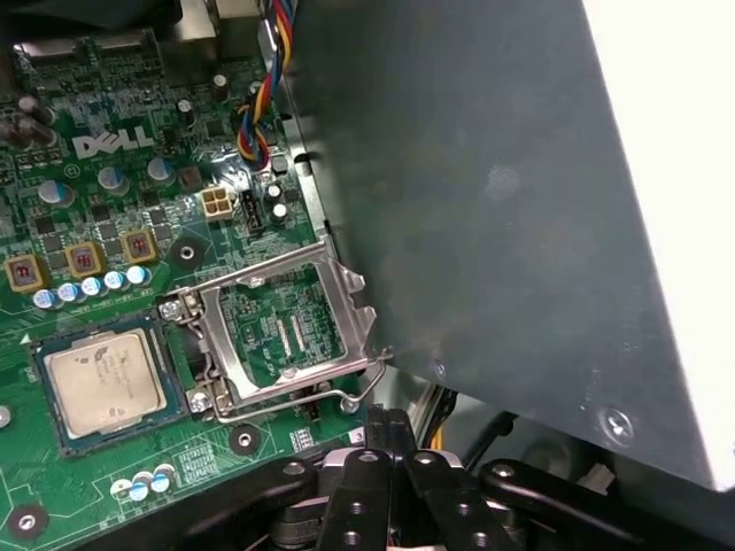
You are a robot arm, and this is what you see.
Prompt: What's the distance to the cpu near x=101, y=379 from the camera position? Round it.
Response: Approximately 16 cm.

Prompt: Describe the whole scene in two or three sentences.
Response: A green computer motherboard with many small components sits inside a metal case, with a processor in its socket and the metal retention frame swung open beside it. A large grey metal panel fills much of the right side, and a bundle of coloured wires runs down near the top. Black gripper parts are visible along the bottom edge.

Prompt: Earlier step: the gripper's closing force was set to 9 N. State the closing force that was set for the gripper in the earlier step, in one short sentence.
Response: The gripper's closing force was set to 9 N.

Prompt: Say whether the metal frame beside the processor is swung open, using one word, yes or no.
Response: Yes

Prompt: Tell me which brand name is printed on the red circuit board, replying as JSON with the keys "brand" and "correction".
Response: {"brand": "DELL", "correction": "The circuit board is green, not red."}

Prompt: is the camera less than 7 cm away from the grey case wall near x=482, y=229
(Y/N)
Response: N.

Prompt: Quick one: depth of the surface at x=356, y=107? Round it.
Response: Approximately 13 cm.

